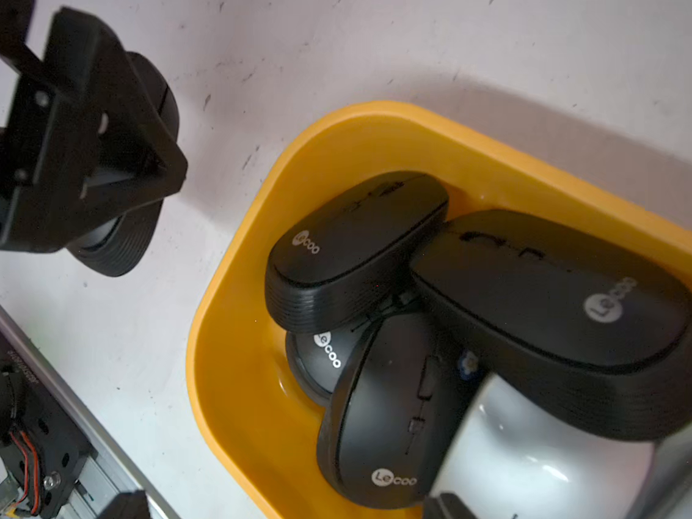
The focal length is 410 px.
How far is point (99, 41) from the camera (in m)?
0.121
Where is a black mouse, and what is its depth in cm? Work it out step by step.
Location: (571, 316)
Edge pixels: (521, 392), (614, 244)
Size in pixels = sqrt((614 - 521)^2 + (392 - 244)^2) = 175 px
Physical size ≈ 5.7 cm
Depth = focal length * physical size / size in pixels = 410 * 5.7 / 175 = 13.4 cm
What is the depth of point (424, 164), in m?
0.194
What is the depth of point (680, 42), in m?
0.181
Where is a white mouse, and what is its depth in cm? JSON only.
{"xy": [546, 481], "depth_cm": 14.7}
